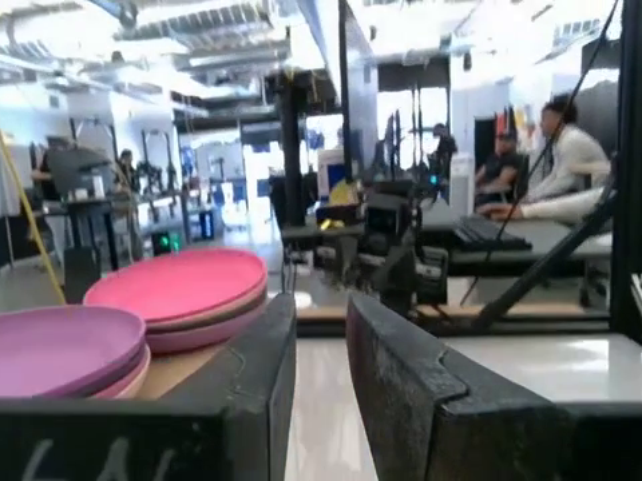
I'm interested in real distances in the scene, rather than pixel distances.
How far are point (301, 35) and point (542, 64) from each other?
252.8 centimetres

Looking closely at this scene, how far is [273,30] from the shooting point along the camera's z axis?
436.1cm

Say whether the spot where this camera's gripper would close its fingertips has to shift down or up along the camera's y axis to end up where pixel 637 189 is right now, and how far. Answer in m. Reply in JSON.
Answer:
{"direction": "up", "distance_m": 0.097}

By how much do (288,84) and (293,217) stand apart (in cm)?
35.1

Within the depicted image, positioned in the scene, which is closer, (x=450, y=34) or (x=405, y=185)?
(x=405, y=185)

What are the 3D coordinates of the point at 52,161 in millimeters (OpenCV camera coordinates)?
(-2319, -689, 3531)

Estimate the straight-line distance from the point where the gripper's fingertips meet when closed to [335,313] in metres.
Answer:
0.772

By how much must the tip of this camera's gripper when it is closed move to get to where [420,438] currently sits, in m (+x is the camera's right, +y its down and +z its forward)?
(0.015, 0.009, -0.045)

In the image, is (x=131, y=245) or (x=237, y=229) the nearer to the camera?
(x=131, y=245)

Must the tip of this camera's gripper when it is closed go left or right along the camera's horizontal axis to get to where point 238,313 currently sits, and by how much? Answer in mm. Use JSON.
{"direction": "left", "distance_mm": 79}

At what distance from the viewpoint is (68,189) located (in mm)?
3589

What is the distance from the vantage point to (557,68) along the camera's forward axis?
4.641m

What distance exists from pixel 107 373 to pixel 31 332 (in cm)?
13.9

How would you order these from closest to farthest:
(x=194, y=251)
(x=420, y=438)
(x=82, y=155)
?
(x=420, y=438), (x=194, y=251), (x=82, y=155)

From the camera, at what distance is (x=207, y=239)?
484.0 centimetres

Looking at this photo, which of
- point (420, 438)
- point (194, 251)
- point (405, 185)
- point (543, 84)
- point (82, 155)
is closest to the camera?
point (420, 438)

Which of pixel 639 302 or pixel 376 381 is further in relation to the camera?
pixel 639 302

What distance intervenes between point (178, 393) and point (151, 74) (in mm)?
5516

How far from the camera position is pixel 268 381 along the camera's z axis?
0.064 m

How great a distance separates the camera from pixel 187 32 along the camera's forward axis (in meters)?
4.193

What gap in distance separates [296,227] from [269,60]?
4.366 metres

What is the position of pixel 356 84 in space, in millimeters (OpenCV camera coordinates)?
(82, -376, 1059)

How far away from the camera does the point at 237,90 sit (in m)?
5.085

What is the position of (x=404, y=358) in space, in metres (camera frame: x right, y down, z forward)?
(0.013, 0.019, 0.072)

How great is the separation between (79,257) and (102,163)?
0.943 metres

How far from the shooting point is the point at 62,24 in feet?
13.212

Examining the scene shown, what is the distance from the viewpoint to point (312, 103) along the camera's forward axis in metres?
1.222
